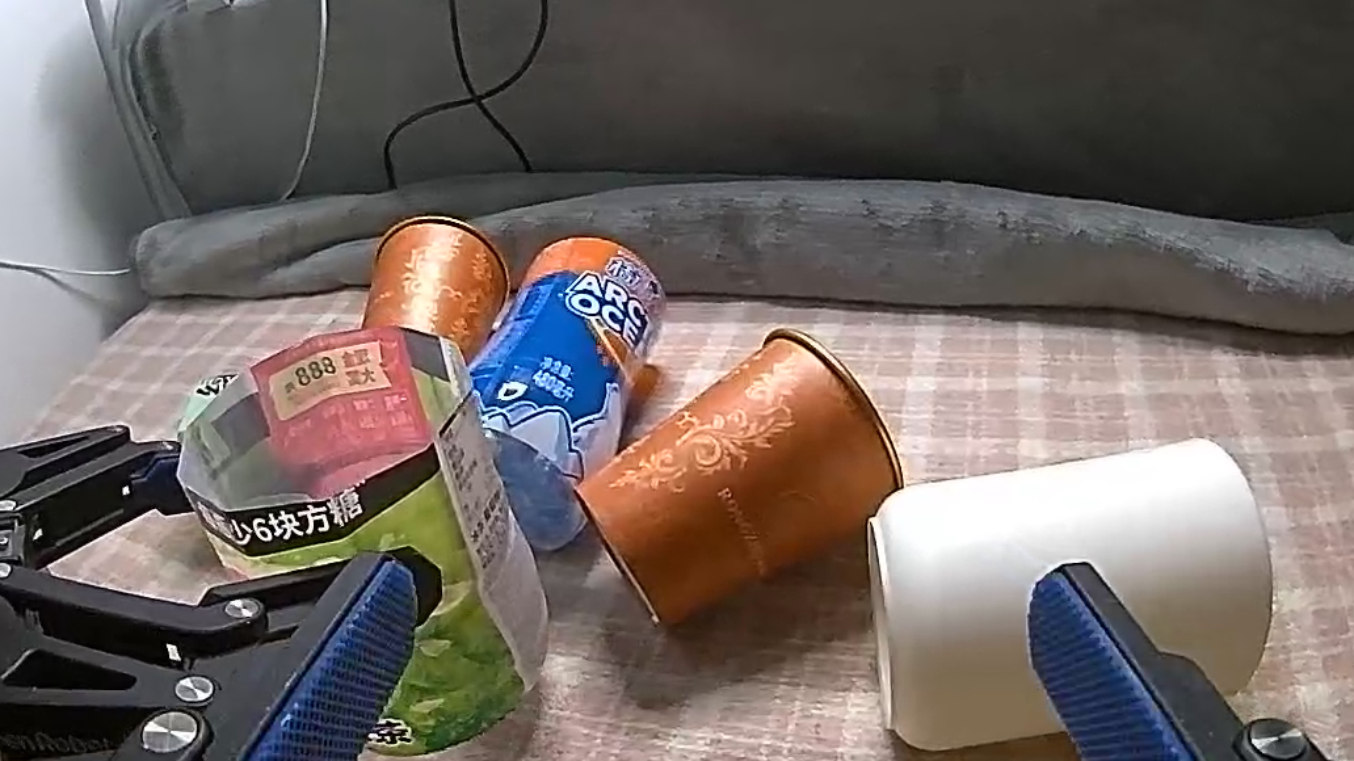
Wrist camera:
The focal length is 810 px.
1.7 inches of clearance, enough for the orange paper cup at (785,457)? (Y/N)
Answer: N
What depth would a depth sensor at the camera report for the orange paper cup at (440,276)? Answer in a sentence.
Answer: Looking through the camera, the orange paper cup at (440,276) is about 14.0 inches away.
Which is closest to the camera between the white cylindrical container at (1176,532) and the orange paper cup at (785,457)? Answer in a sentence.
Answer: Of the white cylindrical container at (1176,532) and the orange paper cup at (785,457), the one in front from the camera's view is the white cylindrical container.
